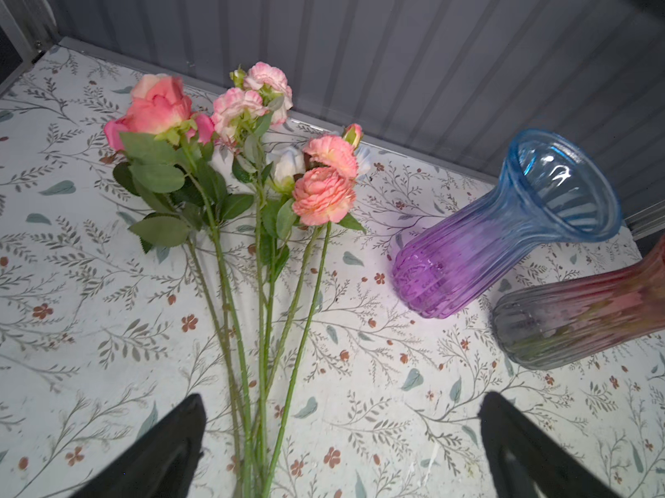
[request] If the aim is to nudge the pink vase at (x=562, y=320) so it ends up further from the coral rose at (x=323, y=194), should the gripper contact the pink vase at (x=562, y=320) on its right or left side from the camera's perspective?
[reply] Left.
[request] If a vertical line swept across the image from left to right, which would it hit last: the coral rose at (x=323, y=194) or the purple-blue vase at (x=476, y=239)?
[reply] The purple-blue vase.
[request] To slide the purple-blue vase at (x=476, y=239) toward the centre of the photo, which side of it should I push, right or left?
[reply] Right.
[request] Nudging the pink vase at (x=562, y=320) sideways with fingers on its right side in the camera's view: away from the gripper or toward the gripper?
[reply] Toward the gripper.
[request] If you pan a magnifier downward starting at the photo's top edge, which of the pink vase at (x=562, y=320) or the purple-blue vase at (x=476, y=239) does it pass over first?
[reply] The purple-blue vase.
